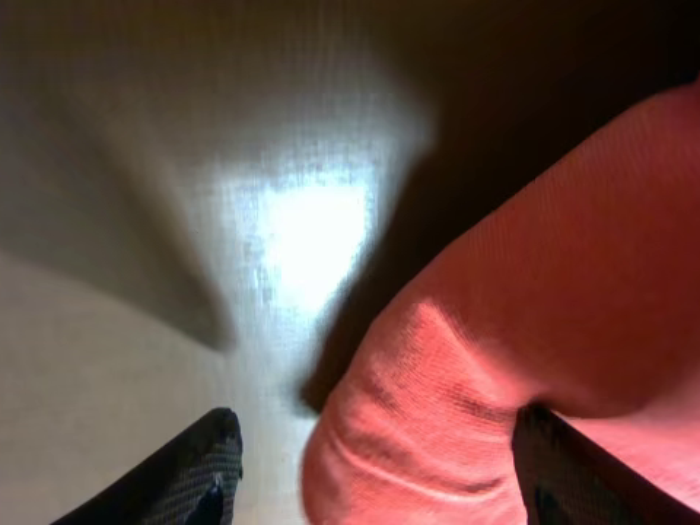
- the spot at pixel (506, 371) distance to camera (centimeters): 9.1
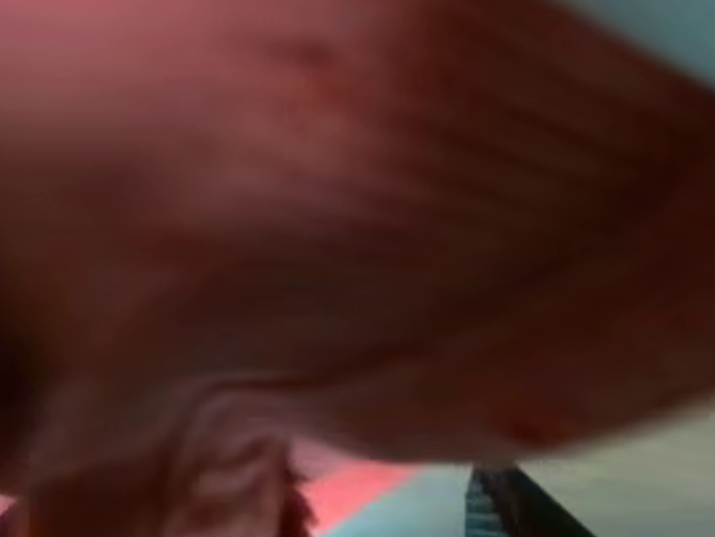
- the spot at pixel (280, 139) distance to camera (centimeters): 8.9
